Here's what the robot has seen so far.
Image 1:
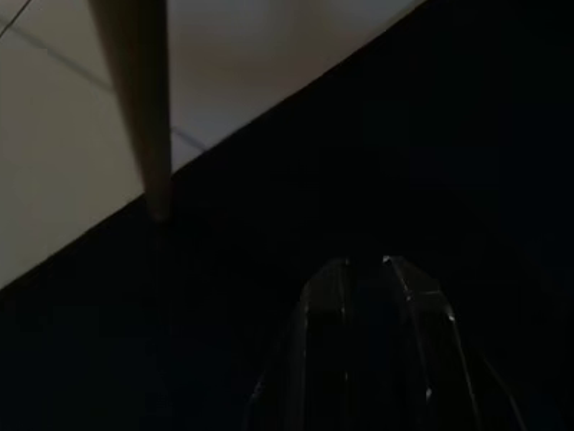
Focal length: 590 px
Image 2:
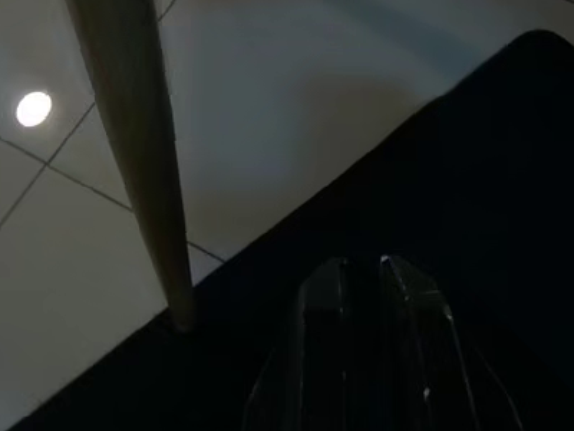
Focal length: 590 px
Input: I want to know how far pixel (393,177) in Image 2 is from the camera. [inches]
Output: From where the picture was taken, pixel (393,177) in Image 2 is about 31.5 inches away.
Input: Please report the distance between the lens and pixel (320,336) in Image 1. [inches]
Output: The distance from the camera to pixel (320,336) in Image 1 is 3.3 inches.
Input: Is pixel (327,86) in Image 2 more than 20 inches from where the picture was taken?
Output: yes
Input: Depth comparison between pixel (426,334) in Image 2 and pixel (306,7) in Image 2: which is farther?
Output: As for pixel (426,334) in Image 2 and pixel (306,7) in Image 2, the farther away is pixel (306,7) in Image 2.
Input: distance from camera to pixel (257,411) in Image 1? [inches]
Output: Pixel (257,411) in Image 1 has a depth from the camera of 3.1 inches.
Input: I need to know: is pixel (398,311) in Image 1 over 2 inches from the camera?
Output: yes
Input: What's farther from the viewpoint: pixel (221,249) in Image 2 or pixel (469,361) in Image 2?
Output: Of the pair pixel (221,249) in Image 2 and pixel (469,361) in Image 2, the one farther out is pixel (221,249) in Image 2.
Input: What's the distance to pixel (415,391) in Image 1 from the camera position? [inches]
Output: The distance between the camera and pixel (415,391) in Image 1 comes out to 3.0 inches.
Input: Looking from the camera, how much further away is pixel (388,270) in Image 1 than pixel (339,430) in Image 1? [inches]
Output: The camera's distance to pixel (388,270) in Image 1 is greater than its distance to pixel (339,430) in Image 1 by 1.1 inches.
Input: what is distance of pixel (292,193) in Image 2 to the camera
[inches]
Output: As far as I can tell, pixel (292,193) in Image 2 is 32.3 inches from the camera.
